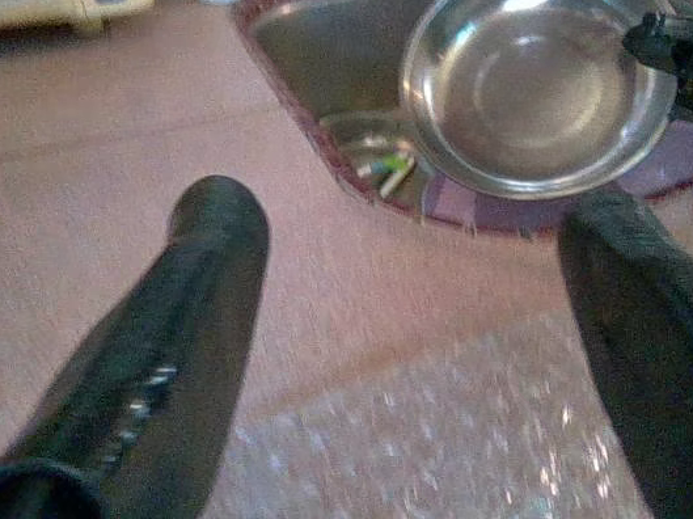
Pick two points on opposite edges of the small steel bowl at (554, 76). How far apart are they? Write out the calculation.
Physical span ≈ 15.8 cm
Endpoints: (401, 76), (672, 76)
Apparent span = 672 - 401 = 271 px
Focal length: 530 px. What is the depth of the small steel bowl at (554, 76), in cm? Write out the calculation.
Depth = focal length · physical span / apparent span = 530 · 15.8 / 271 = 30.9 cm
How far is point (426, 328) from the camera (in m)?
0.18
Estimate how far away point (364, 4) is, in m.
0.46
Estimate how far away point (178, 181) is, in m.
0.23
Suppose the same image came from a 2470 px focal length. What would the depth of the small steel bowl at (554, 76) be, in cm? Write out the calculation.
Depth = focal length · physical span / apparent span = 2470 · 15.8 / 271 = 144.0 cm
